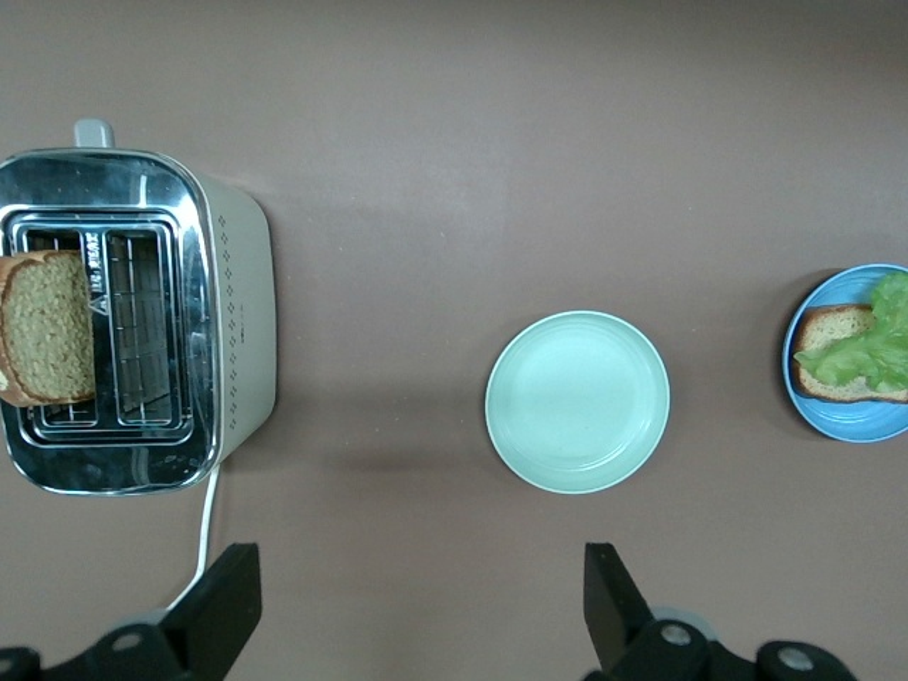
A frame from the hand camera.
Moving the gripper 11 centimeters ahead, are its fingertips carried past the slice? No
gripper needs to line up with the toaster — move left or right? left
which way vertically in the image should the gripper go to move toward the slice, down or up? up
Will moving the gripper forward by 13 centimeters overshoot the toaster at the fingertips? No
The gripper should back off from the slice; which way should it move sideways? right
